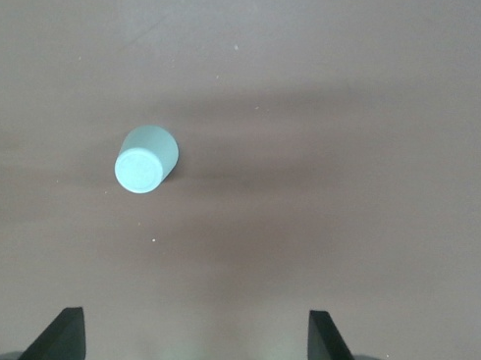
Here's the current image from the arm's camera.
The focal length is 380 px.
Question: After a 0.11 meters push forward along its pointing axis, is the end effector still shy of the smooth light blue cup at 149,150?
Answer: Yep

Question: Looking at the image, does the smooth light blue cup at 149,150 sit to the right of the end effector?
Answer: Nope

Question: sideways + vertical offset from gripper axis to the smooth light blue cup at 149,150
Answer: 0.073 meters to the left / 0.063 meters up

